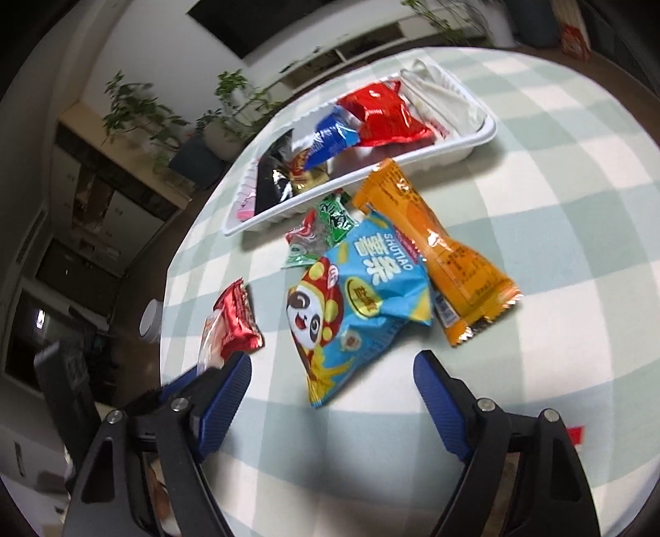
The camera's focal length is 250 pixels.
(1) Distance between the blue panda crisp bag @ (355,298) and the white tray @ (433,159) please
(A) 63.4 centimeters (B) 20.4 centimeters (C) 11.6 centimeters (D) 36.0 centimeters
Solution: C
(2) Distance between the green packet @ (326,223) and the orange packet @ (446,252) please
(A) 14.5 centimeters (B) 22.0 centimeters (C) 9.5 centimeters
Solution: C
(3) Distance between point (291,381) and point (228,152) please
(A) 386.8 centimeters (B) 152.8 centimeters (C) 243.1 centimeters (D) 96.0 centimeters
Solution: C
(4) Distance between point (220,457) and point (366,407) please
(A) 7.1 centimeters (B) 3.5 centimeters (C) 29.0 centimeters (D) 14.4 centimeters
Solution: D
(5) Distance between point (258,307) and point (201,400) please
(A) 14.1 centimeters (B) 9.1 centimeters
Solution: A
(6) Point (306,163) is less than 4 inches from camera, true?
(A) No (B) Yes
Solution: A
